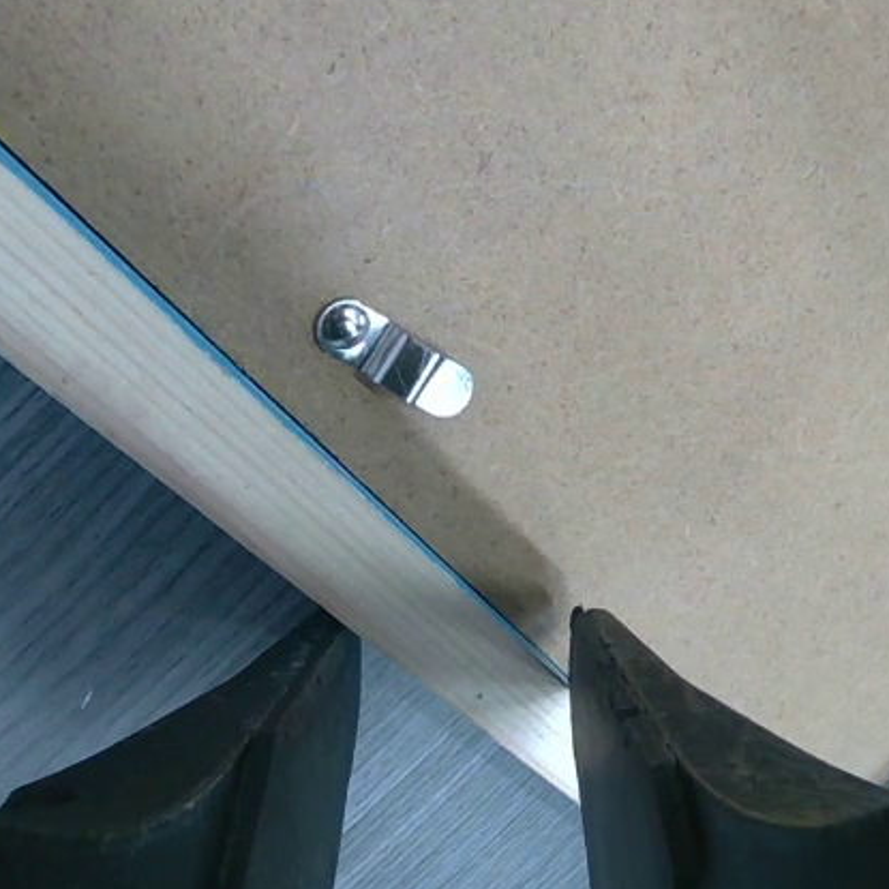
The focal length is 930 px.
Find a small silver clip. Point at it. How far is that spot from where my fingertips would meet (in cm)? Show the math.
Where the fingertips would meet: pixel (457, 620), depth ≈ 14.9 cm
Small silver clip: pixel (363, 337), depth ≈ 12.2 cm
Forward = object depth − fingertip depth = 12.2 − 14.9 = -2.7 cm
Right of the fingertips ≈ -1.2 cm
Down from the fingertips ≈ -4.1 cm
Straight-line distance = √(forward² + right² + down²) = √((-2.7)² + (-1.2)² + (-4.1)²) = 5.1 cm
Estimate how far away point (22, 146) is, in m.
0.098
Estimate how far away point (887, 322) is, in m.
0.160
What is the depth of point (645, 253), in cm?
13.4
